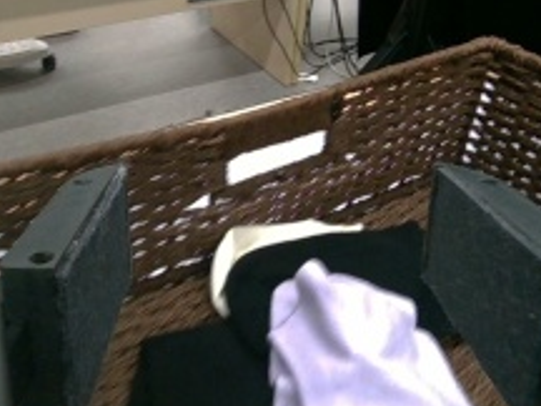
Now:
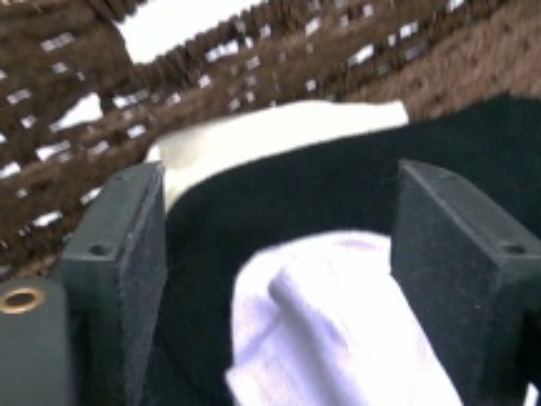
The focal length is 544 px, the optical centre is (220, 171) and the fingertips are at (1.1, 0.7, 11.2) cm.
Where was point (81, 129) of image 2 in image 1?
[198, 211]
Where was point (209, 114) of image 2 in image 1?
[258, 219]
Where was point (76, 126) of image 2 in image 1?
[196, 209]
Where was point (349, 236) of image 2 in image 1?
[333, 275]
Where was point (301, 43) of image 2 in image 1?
[307, 188]
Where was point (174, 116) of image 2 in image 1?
[242, 214]
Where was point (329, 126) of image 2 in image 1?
[322, 231]
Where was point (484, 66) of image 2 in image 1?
[409, 217]
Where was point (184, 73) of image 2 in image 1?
[250, 193]
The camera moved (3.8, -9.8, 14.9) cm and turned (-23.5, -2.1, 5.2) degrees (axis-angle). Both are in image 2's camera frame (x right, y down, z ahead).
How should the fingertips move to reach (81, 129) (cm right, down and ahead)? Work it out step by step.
Same point in image 1: (198, 211)
Lens distortion: small
Corrected for the turn = (198, 211) rotated by (23.5, 2.1, -5.2) degrees = (211, -18)
Parallax in y = -18 − 129 = -147 px
Pixels from centre = -18 − 171 = -189 px
Depth = (focal length × move down − pixels from centre × move ahead) / parallax = (544 × (-9.8) − (-189) × 14.9) / (-147) = (-5331.2 − (-2816.1)) / (-147) = -2515.1 / (-147) = 17.1 cm
Right of the camera = (x − centre x) × depth / focal length = (81 − 220) × 17.1 / 544 = -4.4 cm
Down from the camera = (y − centre y) × depth / focal length = (129 − 171) × 17.1 / 544 = -1.3 cm
From the fingertips = (right, down, depth) − fingertips = (-4.4, -1.3, 17.1) − (1.1, 0.7, 11.2) = (-5.5, -2.0, 5.9) cm
Between the fingers? no
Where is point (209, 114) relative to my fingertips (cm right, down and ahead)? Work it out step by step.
Same point in image 1: (258, 219)
Lens distortion: small
Corrected for the turn = (258, 219) rotated by (23.5, 2.1, -5.2) degrees = (275, -15)
Parallax in y = -15 − 114 = -129 px
Pixels from centre = -15 − 171 = -186 px
Depth = (focal length × move down − pixels from centre × move ahead) / parallax = (544 × (-9.8) − (-186) × 14.9) / (-129) = (-5331.2 − (-2771.4)) / (-129) = -2559.8 / (-129) = 19.8 cm
Right of the camera = (x − centre x) × depth / focal length = (209 − 220) × 19.8 / 544 = -0.4 cm
Down from the camera = (y − centre y) × depth / focal length = (114 − 171) × 19.8 / 544 = -2.1 cm
From the fingertips = (right, down, depth) − fingertips = (-0.4, -2.1, 19.8) − (1.1, 0.7, 11.2) = (-1.5, -2.8, 8.6) cm
Between the fingers? no
